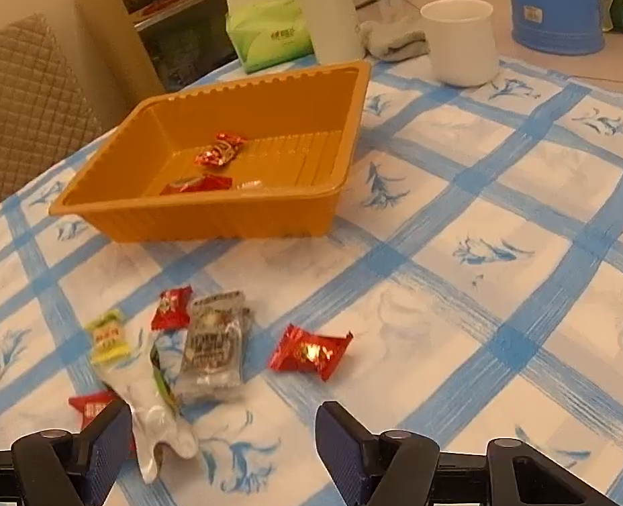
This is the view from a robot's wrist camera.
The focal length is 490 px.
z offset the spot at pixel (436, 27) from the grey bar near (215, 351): 17.7 cm
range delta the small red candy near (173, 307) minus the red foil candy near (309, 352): 6.0 cm
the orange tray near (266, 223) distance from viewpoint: 39.4 cm
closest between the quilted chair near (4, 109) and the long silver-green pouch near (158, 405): the long silver-green pouch
